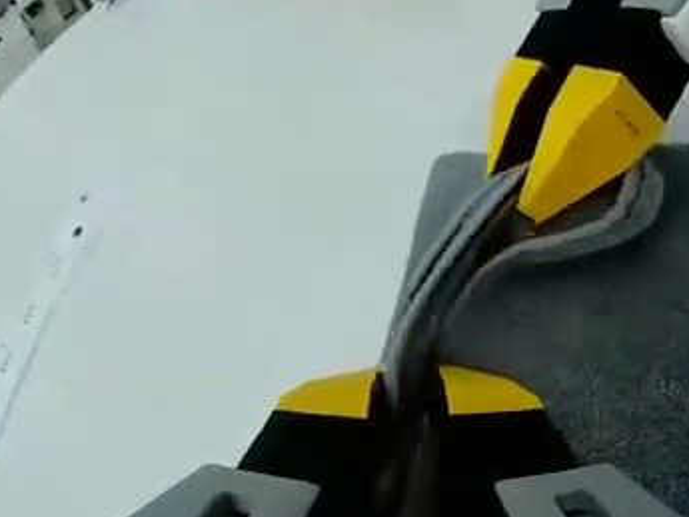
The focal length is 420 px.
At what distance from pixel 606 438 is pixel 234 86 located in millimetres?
328

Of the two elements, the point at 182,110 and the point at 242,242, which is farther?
the point at 182,110

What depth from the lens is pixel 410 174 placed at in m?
0.22

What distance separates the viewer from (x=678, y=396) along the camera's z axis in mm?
107

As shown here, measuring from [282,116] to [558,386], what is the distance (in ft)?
0.76

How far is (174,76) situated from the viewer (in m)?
0.35

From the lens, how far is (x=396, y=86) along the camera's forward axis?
0.26 metres

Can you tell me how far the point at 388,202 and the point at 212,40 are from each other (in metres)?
0.30

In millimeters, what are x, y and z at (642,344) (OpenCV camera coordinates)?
(102, 36, 122)

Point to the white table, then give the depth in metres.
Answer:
(200,152), 0.276 metres

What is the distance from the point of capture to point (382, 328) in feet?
0.58

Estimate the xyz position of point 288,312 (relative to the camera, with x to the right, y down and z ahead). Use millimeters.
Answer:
(-26, 25, 195)

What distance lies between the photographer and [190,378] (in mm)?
190

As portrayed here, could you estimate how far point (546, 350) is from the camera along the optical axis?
13.3cm

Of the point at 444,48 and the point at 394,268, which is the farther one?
the point at 444,48

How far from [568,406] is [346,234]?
0.13 m

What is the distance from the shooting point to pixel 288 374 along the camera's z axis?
178mm

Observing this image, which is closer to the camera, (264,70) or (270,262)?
(270,262)

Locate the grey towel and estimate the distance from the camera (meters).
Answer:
(680, 352), 0.114 meters
